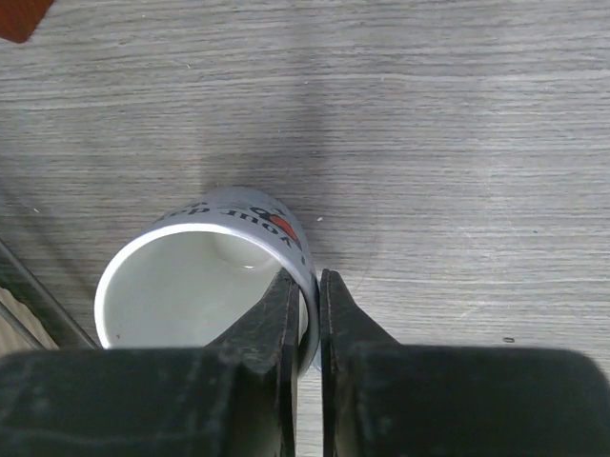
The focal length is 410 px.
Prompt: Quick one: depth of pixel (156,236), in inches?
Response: Maybe 4.7 in.

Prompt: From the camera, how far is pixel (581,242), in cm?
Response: The depth is 18.9 cm.

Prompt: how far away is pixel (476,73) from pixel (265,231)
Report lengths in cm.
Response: Around 12.0 cm.

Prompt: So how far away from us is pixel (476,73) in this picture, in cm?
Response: I'd estimate 17.5 cm.

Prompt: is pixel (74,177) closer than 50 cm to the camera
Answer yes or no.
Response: yes

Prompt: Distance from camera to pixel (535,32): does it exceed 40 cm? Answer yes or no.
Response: no

